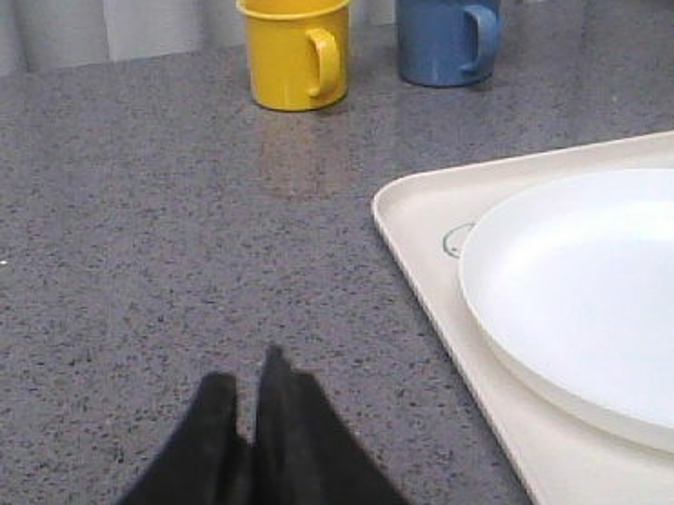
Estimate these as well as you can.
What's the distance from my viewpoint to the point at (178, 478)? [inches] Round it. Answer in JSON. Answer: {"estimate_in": 4}
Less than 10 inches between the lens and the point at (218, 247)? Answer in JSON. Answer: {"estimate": false}
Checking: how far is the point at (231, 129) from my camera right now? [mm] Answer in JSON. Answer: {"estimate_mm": 579}
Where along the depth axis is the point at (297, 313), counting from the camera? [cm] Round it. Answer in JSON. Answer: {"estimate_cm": 40}
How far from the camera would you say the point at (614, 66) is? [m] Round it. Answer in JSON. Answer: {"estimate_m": 0.64}
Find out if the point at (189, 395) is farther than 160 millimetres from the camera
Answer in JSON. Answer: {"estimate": true}
